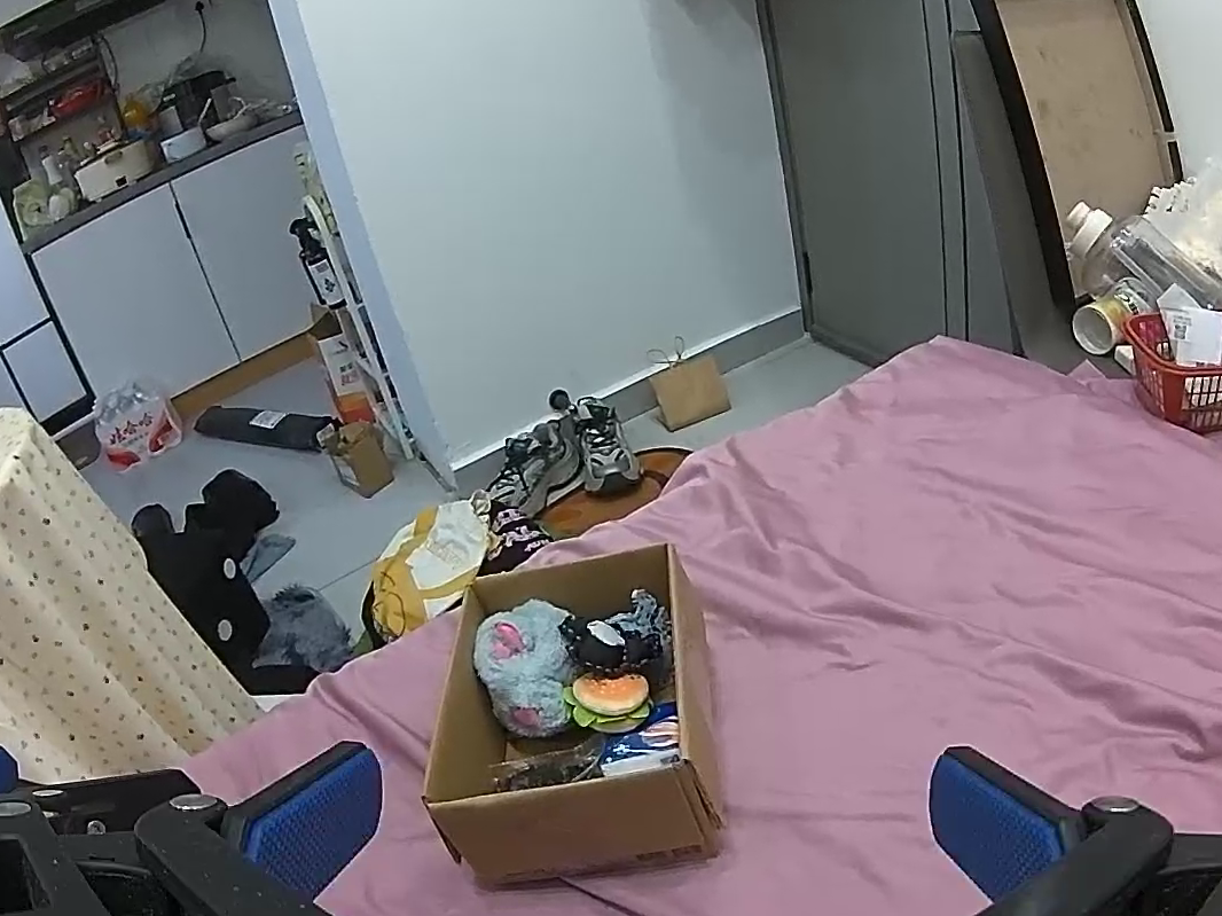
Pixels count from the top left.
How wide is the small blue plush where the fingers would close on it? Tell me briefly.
I'd estimate 2.5 inches.
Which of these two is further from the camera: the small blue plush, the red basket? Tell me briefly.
The red basket is farther.
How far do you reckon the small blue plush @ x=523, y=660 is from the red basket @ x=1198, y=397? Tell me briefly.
It's about 26.1 inches.
